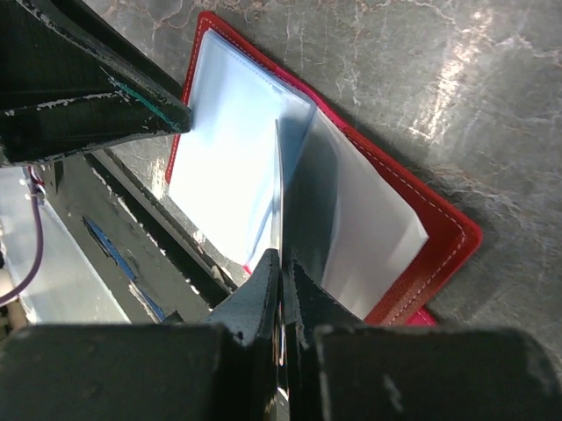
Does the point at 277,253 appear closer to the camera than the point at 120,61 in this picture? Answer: Yes
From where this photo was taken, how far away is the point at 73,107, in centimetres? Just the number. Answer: 16.2
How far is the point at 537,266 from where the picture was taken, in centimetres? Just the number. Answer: 10.8
